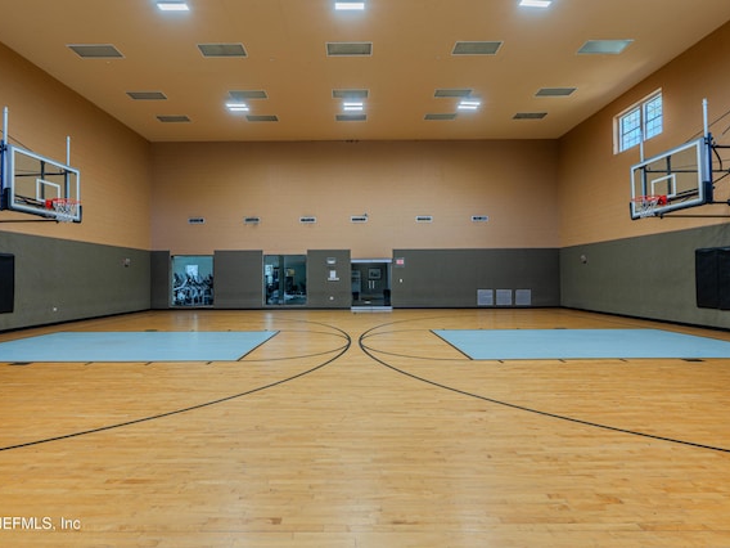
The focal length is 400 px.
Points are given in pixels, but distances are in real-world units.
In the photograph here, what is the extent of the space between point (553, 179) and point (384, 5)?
1003cm

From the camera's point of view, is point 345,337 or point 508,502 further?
point 345,337

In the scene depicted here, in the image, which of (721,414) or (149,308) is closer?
(721,414)

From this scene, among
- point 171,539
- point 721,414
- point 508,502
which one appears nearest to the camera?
point 171,539

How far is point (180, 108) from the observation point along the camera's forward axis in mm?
11567

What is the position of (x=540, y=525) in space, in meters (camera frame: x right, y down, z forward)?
(0.83, 1.19, 1.93)

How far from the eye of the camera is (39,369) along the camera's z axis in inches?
201

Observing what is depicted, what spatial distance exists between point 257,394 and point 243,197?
38.5 feet

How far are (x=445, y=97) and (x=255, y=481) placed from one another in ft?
36.7

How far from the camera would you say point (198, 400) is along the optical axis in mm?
3821

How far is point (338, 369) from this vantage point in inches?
202

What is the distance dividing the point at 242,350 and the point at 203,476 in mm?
4244

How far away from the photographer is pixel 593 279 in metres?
13.0

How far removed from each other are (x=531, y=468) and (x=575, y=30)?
907 centimetres

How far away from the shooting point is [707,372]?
4.98 meters

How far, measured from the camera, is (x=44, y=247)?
9.56 meters

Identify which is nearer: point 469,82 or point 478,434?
point 478,434

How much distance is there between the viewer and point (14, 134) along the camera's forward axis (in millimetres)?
8666

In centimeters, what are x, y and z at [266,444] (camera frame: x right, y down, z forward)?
(-70, 121, 283)

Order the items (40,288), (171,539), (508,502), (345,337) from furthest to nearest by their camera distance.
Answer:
(40,288) → (345,337) → (508,502) → (171,539)

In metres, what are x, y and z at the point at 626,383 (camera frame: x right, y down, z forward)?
(2.84, 1.20, 4.46)

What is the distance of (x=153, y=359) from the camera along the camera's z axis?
227 inches

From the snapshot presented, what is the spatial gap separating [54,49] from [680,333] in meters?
14.4
